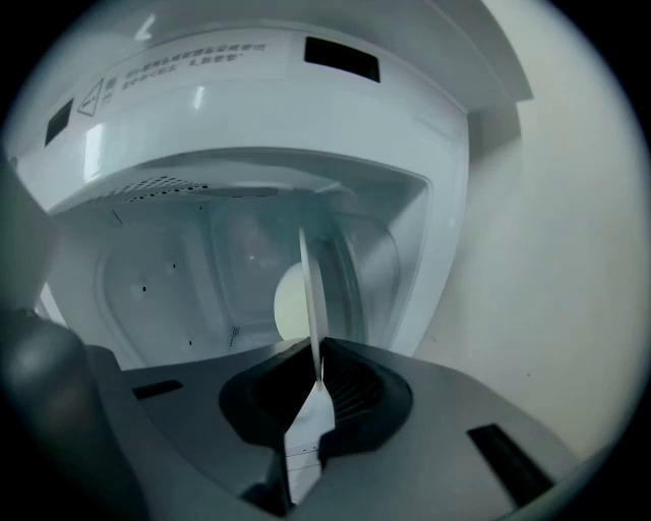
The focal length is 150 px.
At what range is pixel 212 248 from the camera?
0.233 m

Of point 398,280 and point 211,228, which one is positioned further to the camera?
point 211,228

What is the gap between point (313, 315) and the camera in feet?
0.326

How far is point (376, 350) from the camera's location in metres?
0.083

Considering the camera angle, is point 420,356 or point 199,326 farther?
point 199,326

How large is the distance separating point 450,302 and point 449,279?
1.7 cm

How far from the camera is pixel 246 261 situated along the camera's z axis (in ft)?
0.883

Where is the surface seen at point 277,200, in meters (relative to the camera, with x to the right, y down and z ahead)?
(-0.082, -0.100, 0.243)

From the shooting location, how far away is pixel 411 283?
0.075m

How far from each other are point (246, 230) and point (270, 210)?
5.5 centimetres

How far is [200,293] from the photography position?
0.663 ft

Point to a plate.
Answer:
[312,290]

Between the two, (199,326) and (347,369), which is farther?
(199,326)

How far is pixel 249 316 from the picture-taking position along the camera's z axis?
0.308 meters

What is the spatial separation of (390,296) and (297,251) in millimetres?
220

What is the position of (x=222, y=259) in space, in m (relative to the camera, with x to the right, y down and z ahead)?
(-0.190, 0.000, 0.251)

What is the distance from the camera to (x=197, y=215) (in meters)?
0.187

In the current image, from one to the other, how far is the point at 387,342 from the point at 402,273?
52 millimetres
